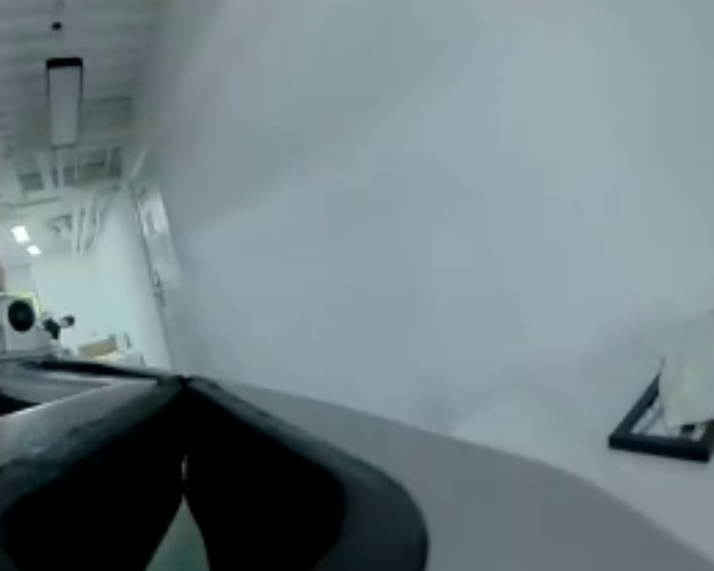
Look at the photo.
Measure the spot at (340,216) to the spot at (158,86), straight line.
[A] 361.8 cm [B] 179.7 cm
Answer:
B
Could you estimate how far the spot at (566,92) is from the camera?
[A] 67.2 cm [B] 11.6 cm [C] 20.8 cm [D] 37.4 cm
Answer:
A
Of the spot at (470,169) and the spot at (561,17), which one is farther from the camera?
[A] the spot at (470,169) [B] the spot at (561,17)
Answer:
A
Between the spot at (340,216) and the spot at (442,216), which is at greater depth?
[A] the spot at (340,216) [B] the spot at (442,216)
Answer:
A
Does the gap between the lens and the spot at (188,208) exceed 400 cm?
[A] No [B] Yes
Answer:
A
